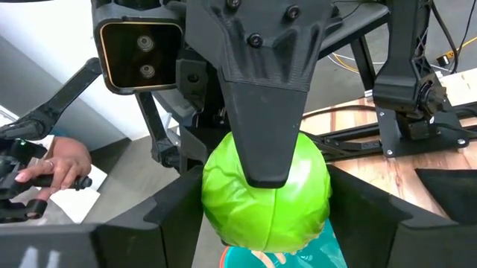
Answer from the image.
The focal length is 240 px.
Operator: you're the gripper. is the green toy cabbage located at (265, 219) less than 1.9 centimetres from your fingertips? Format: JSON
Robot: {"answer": false}
